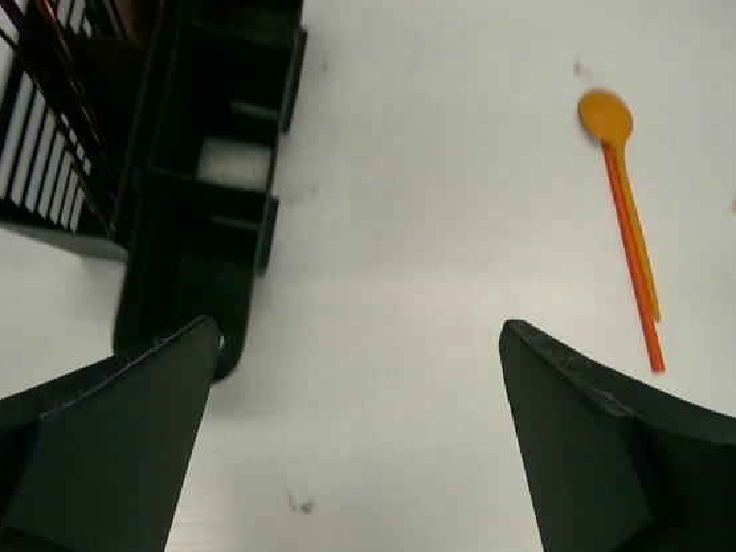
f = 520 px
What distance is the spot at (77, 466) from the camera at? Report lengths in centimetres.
8.4

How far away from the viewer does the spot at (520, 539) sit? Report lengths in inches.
13.2

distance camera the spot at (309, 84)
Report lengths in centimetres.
33.0

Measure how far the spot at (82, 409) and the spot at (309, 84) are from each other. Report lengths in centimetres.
28.5

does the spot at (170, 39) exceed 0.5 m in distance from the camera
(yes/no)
no

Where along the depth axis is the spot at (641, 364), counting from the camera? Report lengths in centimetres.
36.5

